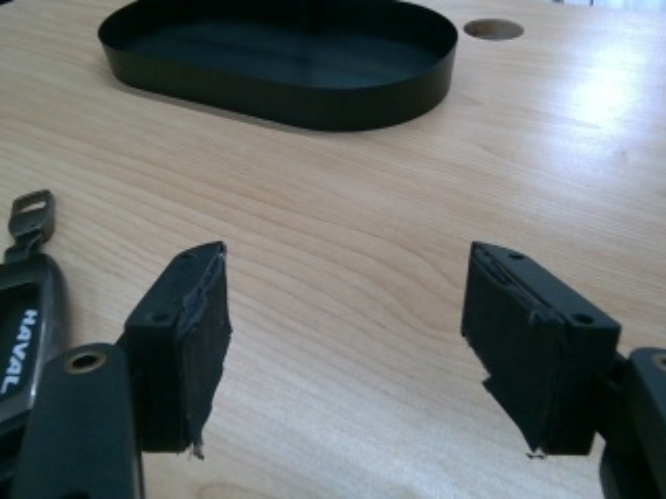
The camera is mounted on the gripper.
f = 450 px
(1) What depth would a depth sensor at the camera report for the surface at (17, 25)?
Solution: ~46.4 cm
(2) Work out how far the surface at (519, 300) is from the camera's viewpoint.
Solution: ~8.1 cm
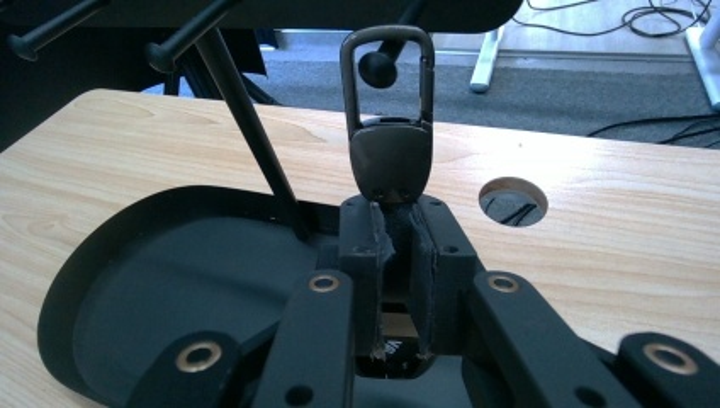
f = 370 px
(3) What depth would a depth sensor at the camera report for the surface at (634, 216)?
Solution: ~25.7 cm
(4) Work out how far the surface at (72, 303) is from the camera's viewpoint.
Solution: ~26.0 cm
